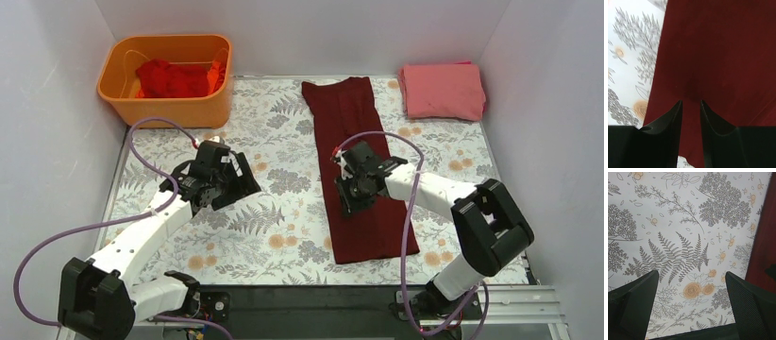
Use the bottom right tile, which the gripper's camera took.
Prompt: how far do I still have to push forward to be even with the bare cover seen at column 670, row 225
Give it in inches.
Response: about 4.0in

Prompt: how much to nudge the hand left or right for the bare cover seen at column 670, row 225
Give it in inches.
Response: left: 1.4in

